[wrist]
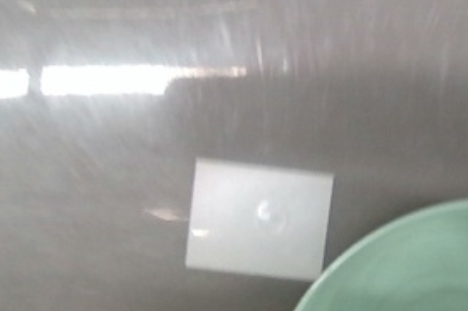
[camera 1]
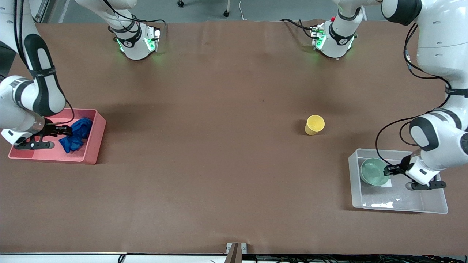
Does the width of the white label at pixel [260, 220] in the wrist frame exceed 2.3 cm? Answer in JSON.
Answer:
{"value": true}
